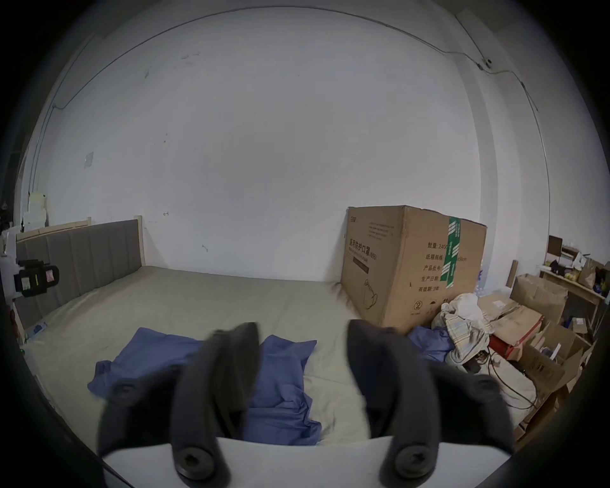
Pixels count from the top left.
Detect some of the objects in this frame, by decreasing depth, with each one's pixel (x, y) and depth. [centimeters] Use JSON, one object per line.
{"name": "large brown cardboard box", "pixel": [400, 263], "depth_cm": 54.6}
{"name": "blue cloth", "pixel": [434, 344], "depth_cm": 43.8}

